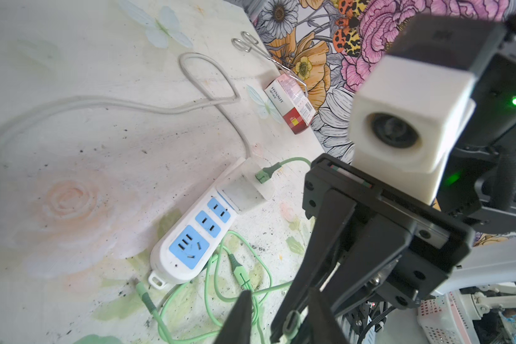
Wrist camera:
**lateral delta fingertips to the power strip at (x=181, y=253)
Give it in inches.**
Left 4.3 inches

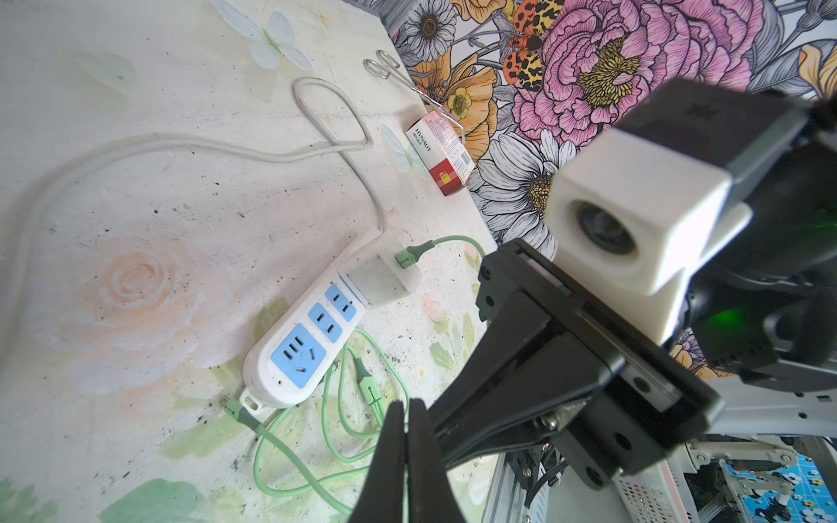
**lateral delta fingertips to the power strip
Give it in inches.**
Left 3.6 inches

